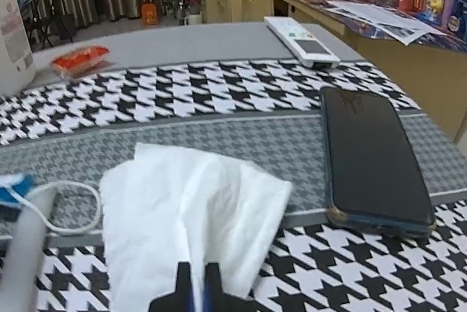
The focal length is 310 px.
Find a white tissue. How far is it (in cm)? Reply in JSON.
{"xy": [192, 202], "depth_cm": 14.6}
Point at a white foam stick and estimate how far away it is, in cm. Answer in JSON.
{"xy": [22, 267], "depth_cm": 15.1}
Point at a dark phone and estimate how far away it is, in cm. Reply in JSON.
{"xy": [372, 162], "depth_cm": 18.8}
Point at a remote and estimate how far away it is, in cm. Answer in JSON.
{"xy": [302, 41], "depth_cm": 33.9}
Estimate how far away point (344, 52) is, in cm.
36.5
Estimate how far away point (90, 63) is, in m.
0.34
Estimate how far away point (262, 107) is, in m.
0.26
